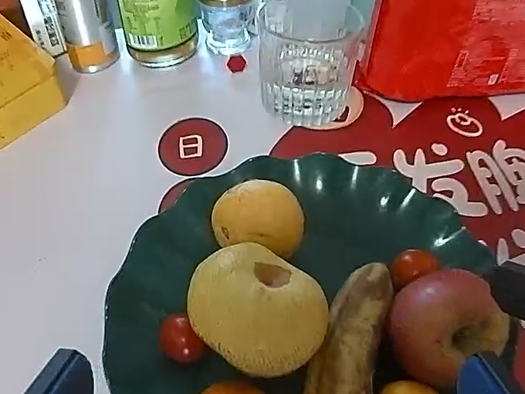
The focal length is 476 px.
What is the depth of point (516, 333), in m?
0.252
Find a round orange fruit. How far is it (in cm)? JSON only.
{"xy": [258, 218], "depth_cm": 26.9}
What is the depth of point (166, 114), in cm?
39.6
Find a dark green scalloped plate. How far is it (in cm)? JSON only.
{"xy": [150, 259], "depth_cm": 28.6}
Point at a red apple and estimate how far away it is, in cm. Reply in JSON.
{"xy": [447, 328], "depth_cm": 22.2}
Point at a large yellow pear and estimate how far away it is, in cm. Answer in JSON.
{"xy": [258, 309], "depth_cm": 21.7}
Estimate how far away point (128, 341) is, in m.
0.255
